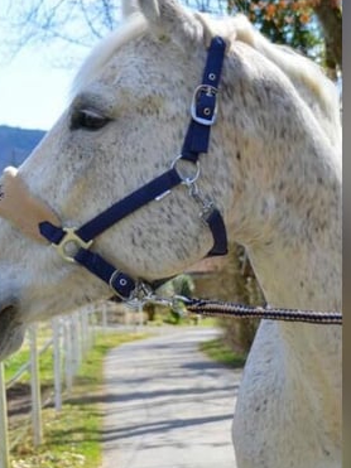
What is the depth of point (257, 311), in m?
1.548
